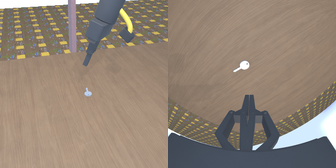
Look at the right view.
| depth to the key at pixel (242,65) | 227 mm |
| range to the surface at (285,27) | 177 mm |
| measured distance the surface at (248,73) to the surface at (290,39) | 161 mm |
| the surface at (241,105) depth from viewpoint | 334 mm |
| the surface at (281,111) vs the surface at (285,93) depth delta | 88 mm |
